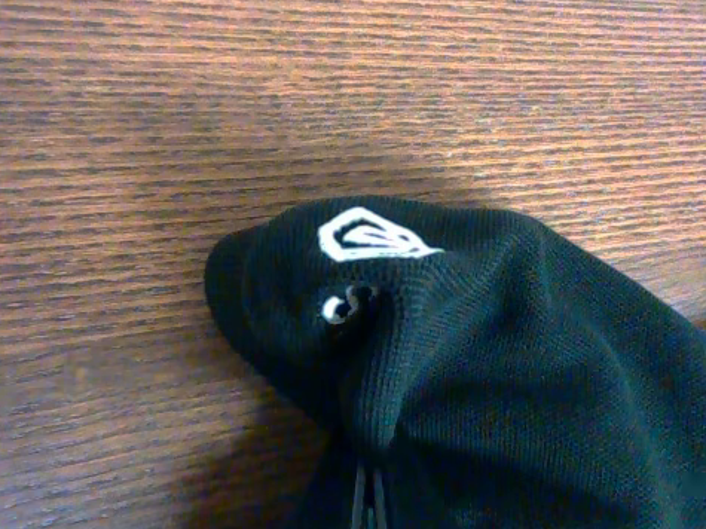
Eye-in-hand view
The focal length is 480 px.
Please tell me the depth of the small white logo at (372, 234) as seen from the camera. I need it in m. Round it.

approximately 0.08 m

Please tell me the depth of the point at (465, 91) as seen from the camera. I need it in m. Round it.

approximately 0.11 m

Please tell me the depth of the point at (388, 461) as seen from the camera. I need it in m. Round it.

approximately 0.07 m

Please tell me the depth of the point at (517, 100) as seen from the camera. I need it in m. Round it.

approximately 0.11 m

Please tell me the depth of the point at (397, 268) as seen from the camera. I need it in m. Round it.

approximately 0.08 m

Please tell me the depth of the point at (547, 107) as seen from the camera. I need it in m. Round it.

approximately 0.11 m

